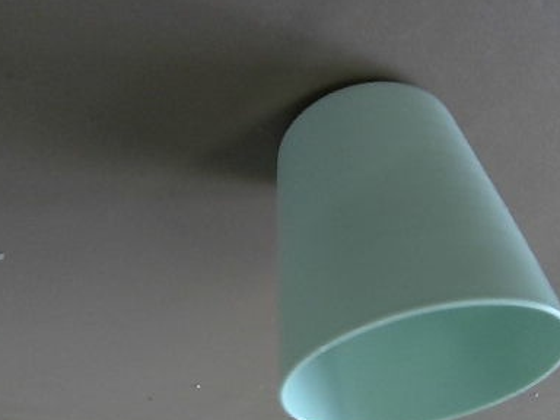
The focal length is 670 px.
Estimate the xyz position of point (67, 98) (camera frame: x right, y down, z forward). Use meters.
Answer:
(-0.059, -0.031, 0.193)

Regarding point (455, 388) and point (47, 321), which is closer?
point (455, 388)

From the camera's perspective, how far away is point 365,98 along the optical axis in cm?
19.3

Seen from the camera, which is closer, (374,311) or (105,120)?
(374,311)

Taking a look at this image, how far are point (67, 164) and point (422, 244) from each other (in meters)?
0.118

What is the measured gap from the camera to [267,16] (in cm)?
18.0

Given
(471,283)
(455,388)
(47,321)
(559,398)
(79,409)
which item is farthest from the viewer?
(559,398)

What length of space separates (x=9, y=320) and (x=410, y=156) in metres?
0.188

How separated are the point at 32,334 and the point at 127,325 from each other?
1.55 inches

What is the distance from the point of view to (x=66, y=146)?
0.681 feet

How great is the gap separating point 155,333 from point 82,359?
40mm

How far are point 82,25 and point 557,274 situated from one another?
237mm

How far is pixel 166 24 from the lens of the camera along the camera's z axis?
0.584ft

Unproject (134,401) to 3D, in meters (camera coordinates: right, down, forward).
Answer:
(-0.077, 0.103, 0.359)

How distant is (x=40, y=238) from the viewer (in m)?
0.240

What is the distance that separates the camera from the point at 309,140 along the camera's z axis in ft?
0.632

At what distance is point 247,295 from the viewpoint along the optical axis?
0.944 feet

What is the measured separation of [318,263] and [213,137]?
0.225 ft

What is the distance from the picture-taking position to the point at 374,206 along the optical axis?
0.163m

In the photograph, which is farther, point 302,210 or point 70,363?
point 70,363

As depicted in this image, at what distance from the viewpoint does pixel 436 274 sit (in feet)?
0.474

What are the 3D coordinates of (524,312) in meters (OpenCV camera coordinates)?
(0.068, 0.029, 0.185)

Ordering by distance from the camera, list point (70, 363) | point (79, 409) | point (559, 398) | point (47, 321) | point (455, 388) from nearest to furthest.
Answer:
point (455, 388) < point (47, 321) < point (70, 363) < point (79, 409) < point (559, 398)
